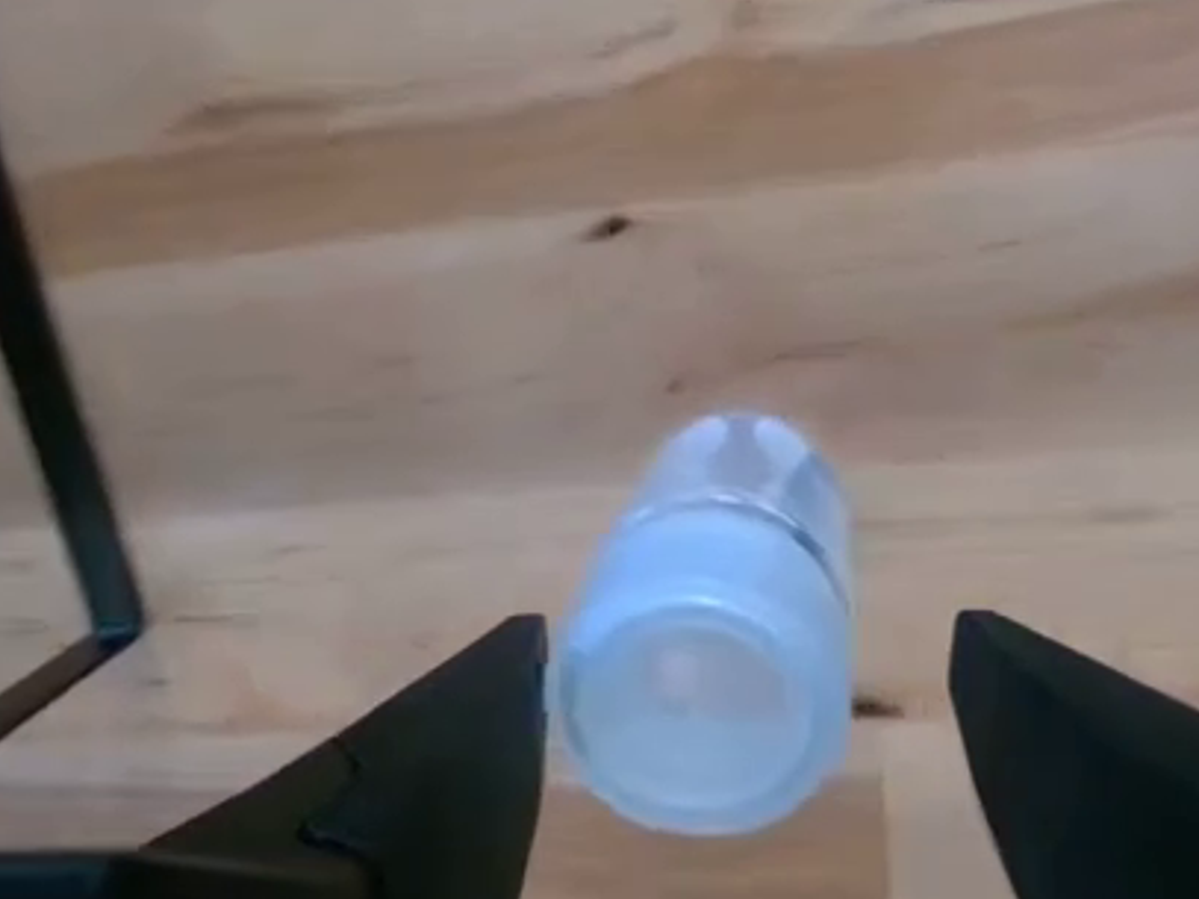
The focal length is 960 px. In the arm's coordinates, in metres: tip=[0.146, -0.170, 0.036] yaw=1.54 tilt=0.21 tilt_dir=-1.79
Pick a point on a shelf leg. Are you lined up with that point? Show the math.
Shelf leg: at (13, 313)
Spot straight below the gripper: (767, 649)
Error right in the image ≈ -0.138 m
Error up in the image ≈ 0.028 m
Image right, in the arm's axes = (cos(yaw), sin(yaw)) = (cos(1.54), sin(1.54)) = (0.031, 1.000)
Image up, in the arm's axes = (-sin(yaw), cos(yaw)) = (-1.000, 0.031)
Move = error right × image right + error up × image up = -0.138 × (0.031, 1.000) + 0.028 × (-1.000, 0.031) = (-0.032, -0.137) m
Target = tip + move = (0.146, -0.170) + (-0.032, -0.137) = (0.114, -0.307) m
Distance to move = √((-0.032)² + (-0.137)²) = 0.141 m
Lined up (within 0.02 m)? 0.141 ≥ 0.02, so no
